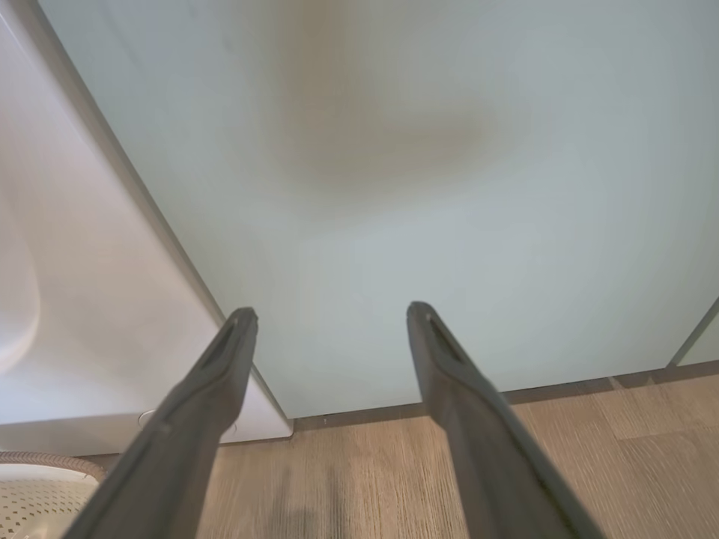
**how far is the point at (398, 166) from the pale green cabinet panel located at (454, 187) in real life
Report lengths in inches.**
Approximately 1.5 inches

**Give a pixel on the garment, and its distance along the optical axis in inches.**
No garment in view, so I can't say.

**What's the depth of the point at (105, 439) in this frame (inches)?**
Approximately 16.9 inches

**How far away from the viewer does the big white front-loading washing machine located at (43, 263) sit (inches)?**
Approximately 9.1 inches

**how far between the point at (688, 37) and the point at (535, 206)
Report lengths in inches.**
Approximately 4.3 inches

